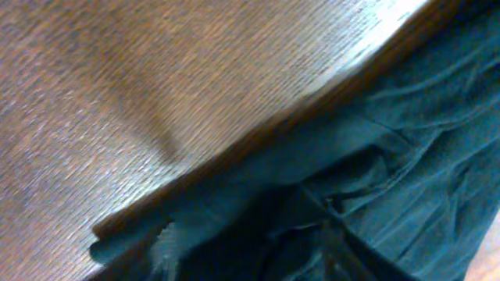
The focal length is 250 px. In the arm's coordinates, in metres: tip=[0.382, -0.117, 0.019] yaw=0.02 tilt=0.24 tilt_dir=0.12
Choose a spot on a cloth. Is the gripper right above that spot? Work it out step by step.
Cloth: pixel (394, 157)
Going straight down, the gripper lands at: (236, 191)
Offset right in the picture ≈ 0.079 m
Offset up in the picture ≈ 0.010 m
Picture right, in the arm's axes = (cos(yaw), sin(yaw)) = (cos(0.02), sin(0.02)) = (1.000, 0.020)
Picture up, in the arm's axes = (-sin(yaw), cos(yaw)) = (-0.020, 1.000)
Move = offset right * picture right + offset up * picture up = 0.079 * (1.000, 0.020) + 0.010 * (-0.020, 1.000) = (0.079, 0.012) m
Goal = tip + move = (0.382, -0.117) + (0.079, 0.012) = (0.461, -0.105) m
Distance to move = sqrt(0.079^2 + 0.012^2) = 0.080 m
Lined up (within 0.02 m)? 0.080 >= 0.02, so no
